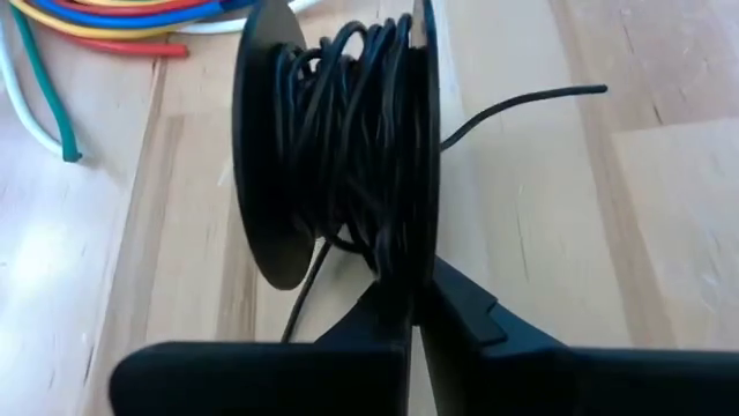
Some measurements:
I'm trying to tell which is farther from the camera, the black spool near column 335, row 150 or the point at column 522, row 179. Answer in JSON.
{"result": "point at column 522, row 179"}

So how far away from us is the point at column 711, row 244 in this picture, in inches? Answer in JSON.
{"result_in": 4}

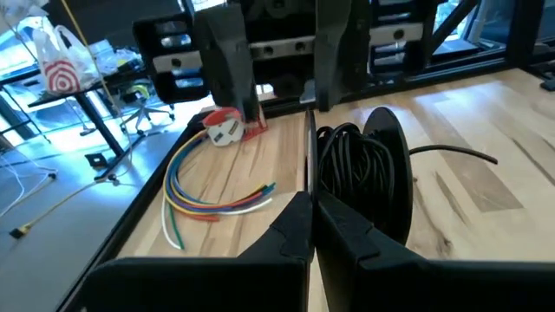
I'm trying to tell which is farther from the camera, the short stretch near column 455, row 151 or the point at column 55, row 150. Answer in JSON.
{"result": "point at column 55, row 150"}

So how far away from us is the point at column 165, row 25 in this picture, in inches? Answer in JSON.
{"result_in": 7}

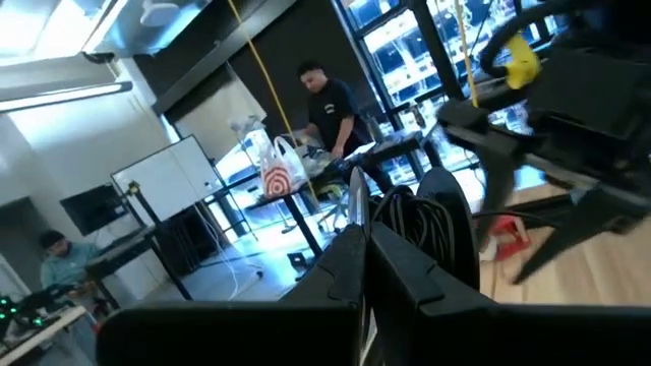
So how far away from us is the point at column 202, row 295 in this picture, in inches? Answer in JSON.
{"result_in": 146}

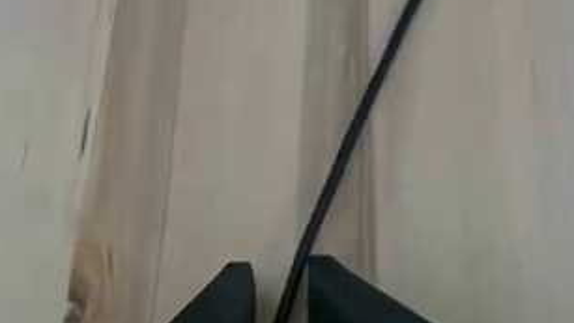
So how far away from us is the point at column 47, row 98 in this picture, in inches? Answer in JSON.
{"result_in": 5}

